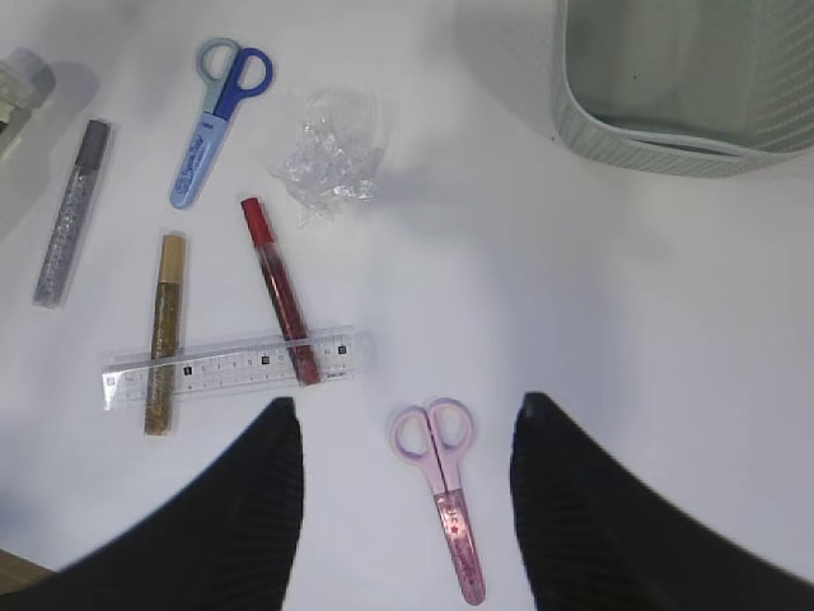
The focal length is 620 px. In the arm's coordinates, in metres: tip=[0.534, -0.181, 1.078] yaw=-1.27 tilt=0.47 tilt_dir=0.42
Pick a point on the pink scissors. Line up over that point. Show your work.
Pink scissors: pixel (445, 490)
Going straight down, the gripper lands at: (422, 339)
Gap right in the picture ≈ 0.014 m
Gap up in the picture ≈ -0.094 m
Picture right, in the arm's axes = (cos(yaw), sin(yaw)) = (cos(-1.27), sin(-1.27)) = (0.296, -0.955)
Picture up, in the arm's axes = (-sin(yaw), cos(yaw)) = (0.955, 0.296)
Move = gap right × picture right + gap up × picture up = 0.014 × (0.296, -0.955) + (-0.094) × (0.955, 0.296) = (-0.086, -0.041) m
Target = tip + move = (0.534, -0.181) + (-0.086, -0.041) = (0.448, -0.222) m
Length of the move = √((-0.086)² + (-0.041)²) = 0.095 m
Lined up to begin with (within 0.02 m)? 0.095 ≥ 0.02, so no
